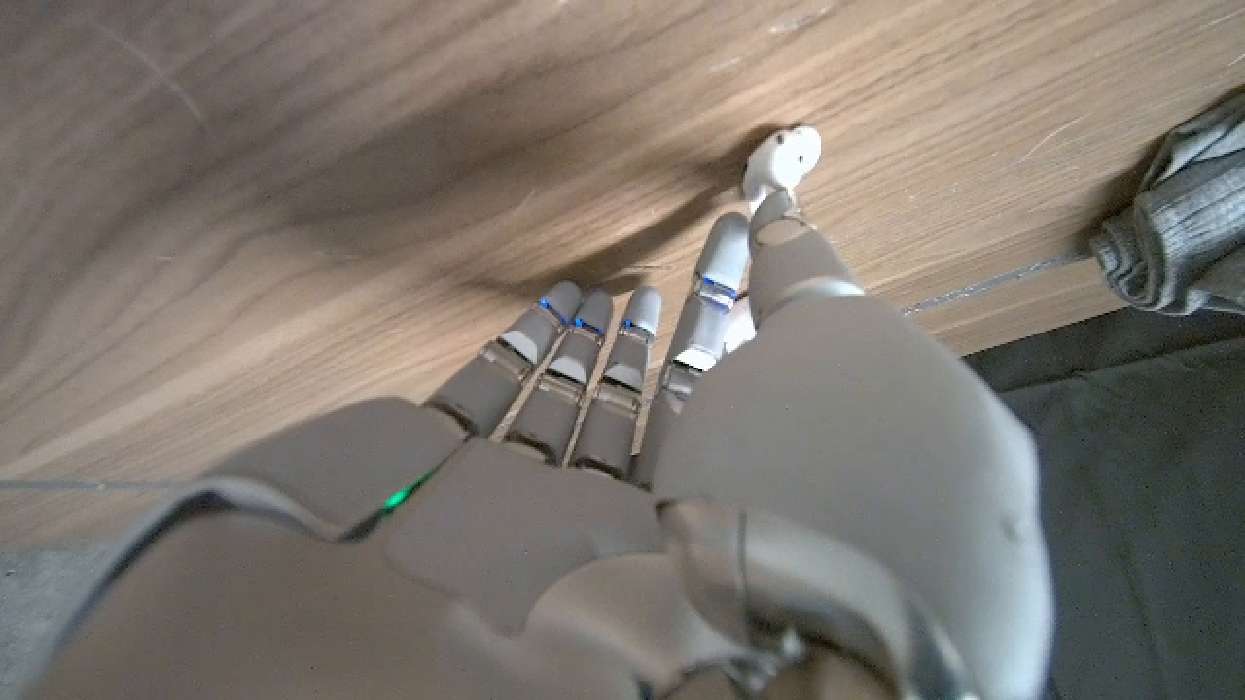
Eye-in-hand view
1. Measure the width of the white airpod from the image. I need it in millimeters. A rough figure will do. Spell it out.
Sixteen millimetres
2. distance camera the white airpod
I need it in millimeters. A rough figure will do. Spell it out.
One hundred thirty-two millimetres
